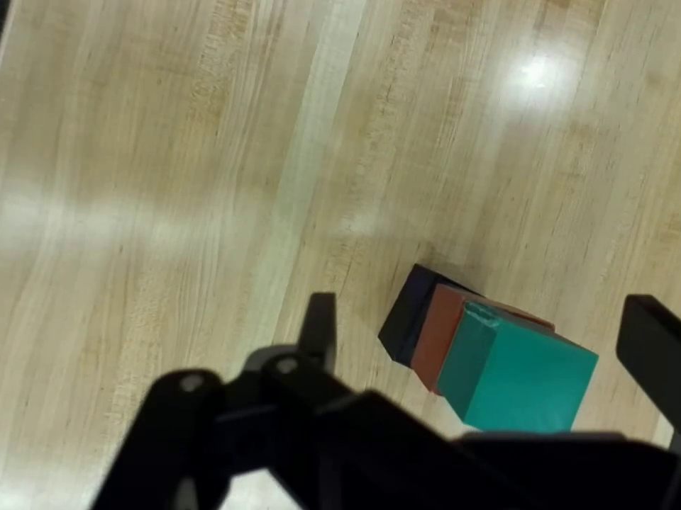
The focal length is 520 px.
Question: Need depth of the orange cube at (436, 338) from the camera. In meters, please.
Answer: About 0.266 meters.

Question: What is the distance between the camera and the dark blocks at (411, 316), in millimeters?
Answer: Close to 351 millimeters.

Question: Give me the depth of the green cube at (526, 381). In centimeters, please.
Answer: 20.2 centimeters from the camera.

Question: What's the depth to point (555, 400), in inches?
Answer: About 8.0 inches.

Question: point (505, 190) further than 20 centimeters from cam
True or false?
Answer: True

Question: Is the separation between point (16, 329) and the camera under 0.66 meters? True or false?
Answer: True

